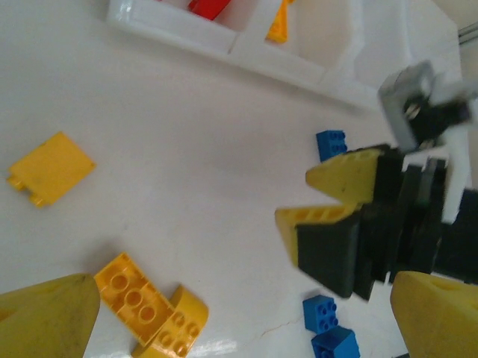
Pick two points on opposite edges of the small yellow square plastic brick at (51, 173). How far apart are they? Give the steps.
Physical size ≈ 3.1 cm
Edge pixels: (33, 151), (67, 191)
Size in pixels = √((67 − 33)² + (191 − 151)²) = 52 px
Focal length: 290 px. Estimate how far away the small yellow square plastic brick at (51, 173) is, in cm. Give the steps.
Distance from the camera = focal length × physical size / size in pixels = 290 × 3.1 / 52 = 17.3 cm
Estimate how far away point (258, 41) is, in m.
0.27
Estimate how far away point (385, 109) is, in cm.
14.9
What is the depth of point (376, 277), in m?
0.17
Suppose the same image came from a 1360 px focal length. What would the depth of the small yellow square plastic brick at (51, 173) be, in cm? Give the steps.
Distance from the camera = focal length × physical size / size in pixels = 1360 × 3.1 / 52 = 81.1 cm
